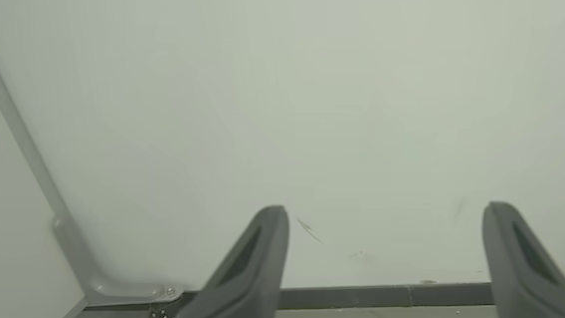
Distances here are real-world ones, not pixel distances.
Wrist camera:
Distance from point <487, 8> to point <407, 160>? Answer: 25.1 cm
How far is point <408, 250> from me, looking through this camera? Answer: 83.6 cm
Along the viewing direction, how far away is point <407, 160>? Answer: 76.6 cm
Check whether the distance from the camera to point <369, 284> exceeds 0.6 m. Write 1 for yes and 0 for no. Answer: 1
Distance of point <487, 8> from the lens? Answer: 63.7 cm
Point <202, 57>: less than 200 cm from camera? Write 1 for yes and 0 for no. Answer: 1
